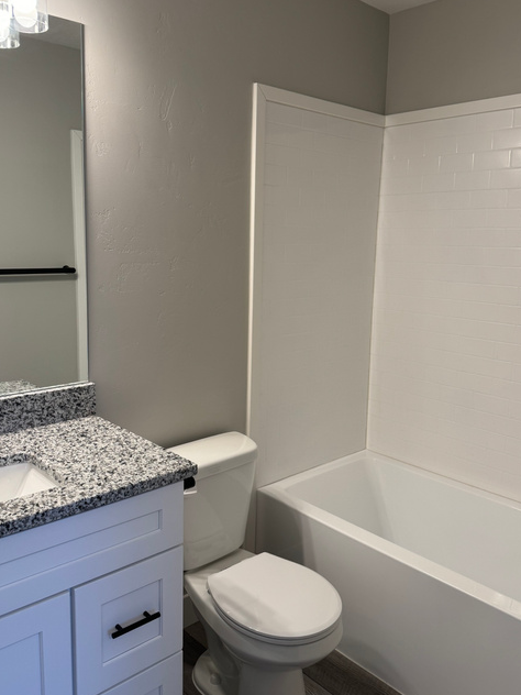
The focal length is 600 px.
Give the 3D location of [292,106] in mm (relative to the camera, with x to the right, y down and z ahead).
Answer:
(133, -988, 2434)

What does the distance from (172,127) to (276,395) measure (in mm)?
1177

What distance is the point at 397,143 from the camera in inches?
112

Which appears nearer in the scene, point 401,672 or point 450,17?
point 401,672

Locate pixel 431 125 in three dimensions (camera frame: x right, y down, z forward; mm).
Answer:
(774, -1003, 2693)

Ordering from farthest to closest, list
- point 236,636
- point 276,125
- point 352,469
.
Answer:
point 352,469 → point 276,125 → point 236,636

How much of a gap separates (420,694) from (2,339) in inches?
70.9

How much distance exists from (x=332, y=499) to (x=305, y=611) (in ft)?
3.28

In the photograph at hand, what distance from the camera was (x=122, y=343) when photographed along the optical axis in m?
2.06

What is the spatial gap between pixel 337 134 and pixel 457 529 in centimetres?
181

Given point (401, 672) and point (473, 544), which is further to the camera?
point (473, 544)

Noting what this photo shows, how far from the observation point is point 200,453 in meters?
2.15

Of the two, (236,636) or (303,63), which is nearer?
(236,636)

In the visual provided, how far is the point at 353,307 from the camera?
9.50 feet

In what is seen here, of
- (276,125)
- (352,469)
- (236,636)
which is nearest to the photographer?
(236,636)

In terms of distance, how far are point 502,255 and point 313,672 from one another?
179 cm

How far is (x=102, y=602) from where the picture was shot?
4.69ft

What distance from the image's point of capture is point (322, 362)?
2797mm

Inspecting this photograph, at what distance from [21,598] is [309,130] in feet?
6.66

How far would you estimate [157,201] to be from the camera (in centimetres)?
208

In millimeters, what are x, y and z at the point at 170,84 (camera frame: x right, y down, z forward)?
(-307, -903, 2038)

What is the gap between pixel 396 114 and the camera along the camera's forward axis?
283 cm

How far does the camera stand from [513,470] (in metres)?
2.56
